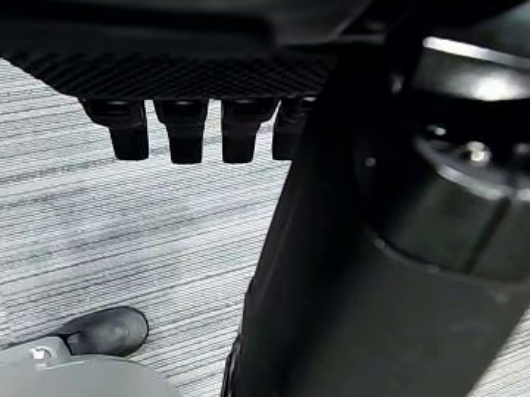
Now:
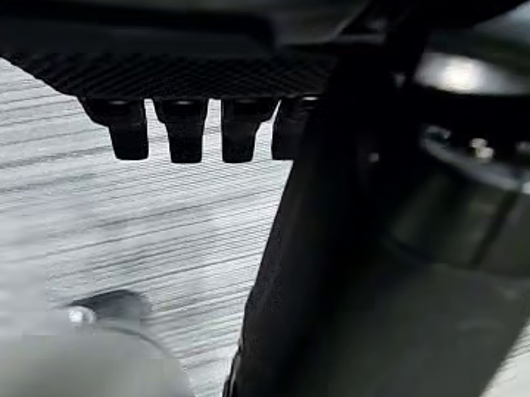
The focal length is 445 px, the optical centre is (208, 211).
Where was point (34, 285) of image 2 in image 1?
[28, 305]
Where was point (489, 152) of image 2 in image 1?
on the gripper
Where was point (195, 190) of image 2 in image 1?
[190, 201]
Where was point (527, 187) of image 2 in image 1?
on the gripper
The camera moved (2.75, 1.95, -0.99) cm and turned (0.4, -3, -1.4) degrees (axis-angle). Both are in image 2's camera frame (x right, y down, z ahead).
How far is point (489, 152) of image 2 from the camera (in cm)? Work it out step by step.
Same point in image 1: it moves with the camera, so can't triangulate
Estimated depth ≈ 4.5 cm
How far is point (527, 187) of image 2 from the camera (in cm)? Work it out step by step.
Same point in image 1: it moves with the camera, so can't triangulate
Estimated depth ≈ 4.2 cm
